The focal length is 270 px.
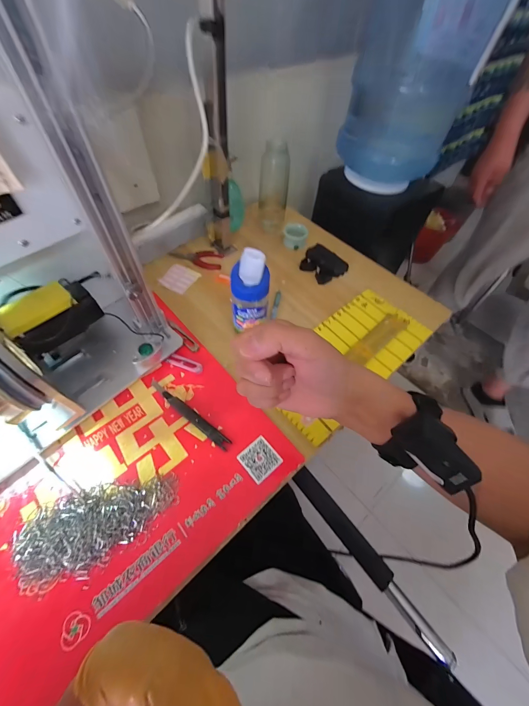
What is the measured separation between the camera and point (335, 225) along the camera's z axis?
83.6cm

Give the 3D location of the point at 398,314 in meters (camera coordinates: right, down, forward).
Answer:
(0.287, -0.082, 0.585)

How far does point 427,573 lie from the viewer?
93.4 cm

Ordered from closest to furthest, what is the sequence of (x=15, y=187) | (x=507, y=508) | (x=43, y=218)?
(x=507, y=508) → (x=15, y=187) → (x=43, y=218)

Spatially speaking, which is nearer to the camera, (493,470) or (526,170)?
(493,470)

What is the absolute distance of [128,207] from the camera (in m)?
0.589

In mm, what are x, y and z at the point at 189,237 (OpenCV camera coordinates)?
(-185, -286, 677)

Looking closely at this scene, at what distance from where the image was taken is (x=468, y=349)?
136.3cm

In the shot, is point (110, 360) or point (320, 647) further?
point (110, 360)

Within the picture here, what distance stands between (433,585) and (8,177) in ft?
4.678

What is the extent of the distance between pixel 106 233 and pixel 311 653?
0.538 meters

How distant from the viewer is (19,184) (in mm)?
298

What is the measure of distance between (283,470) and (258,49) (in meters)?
0.805

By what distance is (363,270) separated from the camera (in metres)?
0.675

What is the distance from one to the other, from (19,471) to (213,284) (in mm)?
462

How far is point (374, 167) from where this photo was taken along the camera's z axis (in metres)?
0.734

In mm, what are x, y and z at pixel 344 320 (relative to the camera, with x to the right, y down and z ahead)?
(168, -68, 572)

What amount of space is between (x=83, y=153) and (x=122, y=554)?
0.463 m

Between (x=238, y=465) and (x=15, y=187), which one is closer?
(x=15, y=187)

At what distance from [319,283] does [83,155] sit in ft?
1.587

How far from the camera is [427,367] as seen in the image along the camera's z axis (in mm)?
1391

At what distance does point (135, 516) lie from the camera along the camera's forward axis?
37.0 centimetres

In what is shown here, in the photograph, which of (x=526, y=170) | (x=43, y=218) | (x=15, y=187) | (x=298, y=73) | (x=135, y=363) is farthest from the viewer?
(x=526, y=170)
